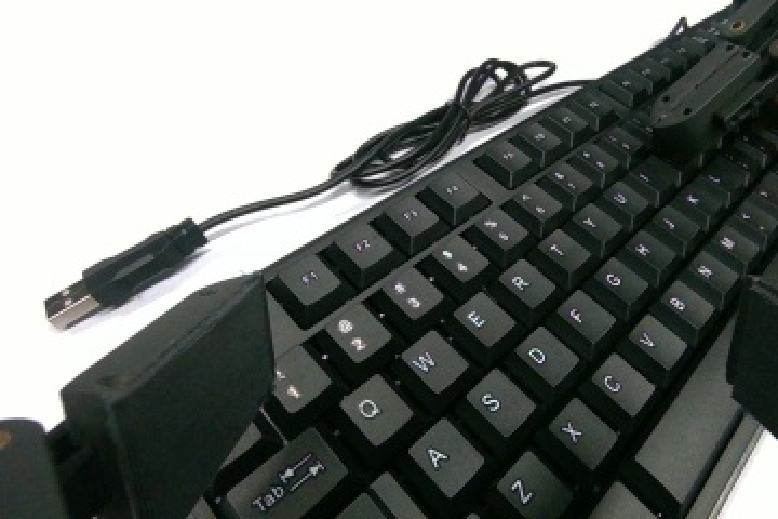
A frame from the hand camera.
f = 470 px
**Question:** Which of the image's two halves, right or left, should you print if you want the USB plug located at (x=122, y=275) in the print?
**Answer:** left

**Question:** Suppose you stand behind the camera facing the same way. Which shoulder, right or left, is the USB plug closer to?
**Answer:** left

